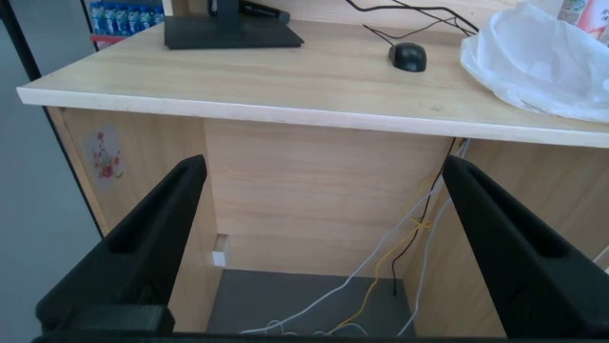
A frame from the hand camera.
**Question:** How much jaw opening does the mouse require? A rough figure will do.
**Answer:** Close to 53 mm.

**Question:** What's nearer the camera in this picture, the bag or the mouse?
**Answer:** Going with the bag.

